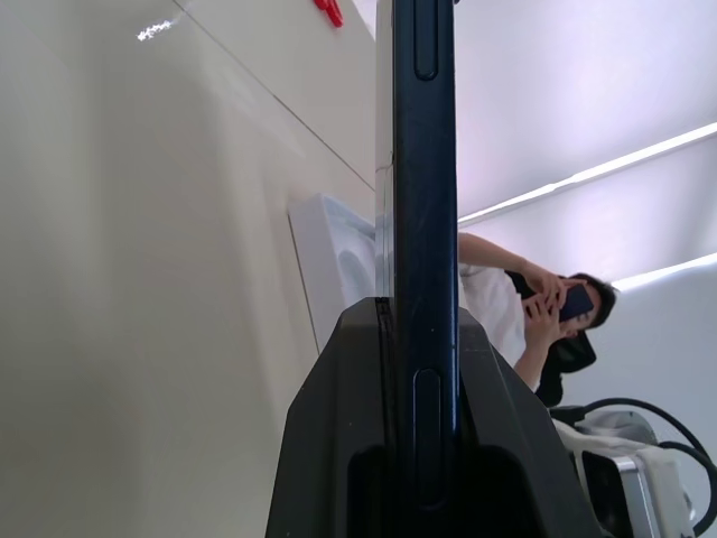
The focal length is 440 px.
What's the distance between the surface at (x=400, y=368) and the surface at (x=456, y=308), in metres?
0.012m
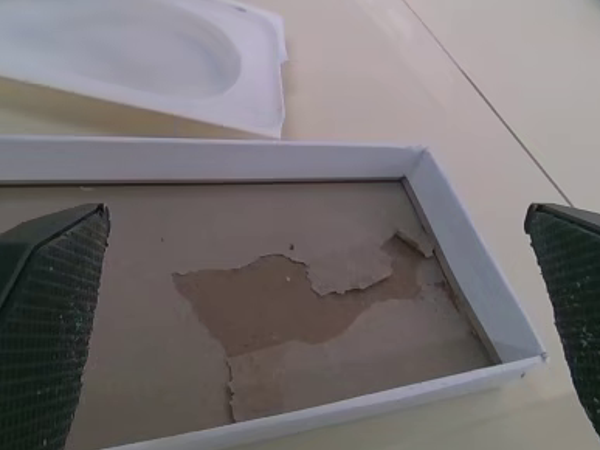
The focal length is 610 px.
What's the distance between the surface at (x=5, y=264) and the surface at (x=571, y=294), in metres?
0.077m
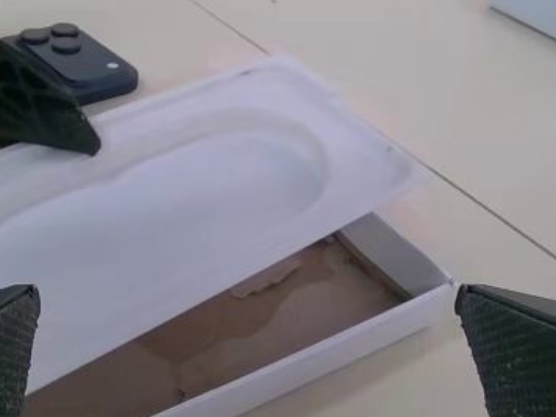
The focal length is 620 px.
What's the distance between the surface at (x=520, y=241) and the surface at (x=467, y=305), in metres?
0.228m
